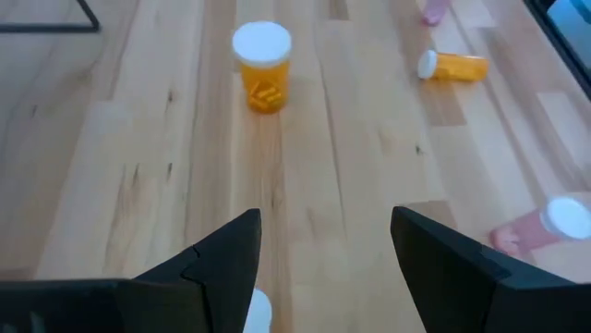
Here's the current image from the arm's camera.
Best lateral move for the gripper to clear the orange bottle located at 261,40: right.
Since the pink bottle located at 559,222 won't move, the orange bottle located at 261,40 must go to the right in the image to meet it.
In image terms, the vertical direction the pink bottle located at 559,222 must move to reach the orange bottle located at 261,40 is up.
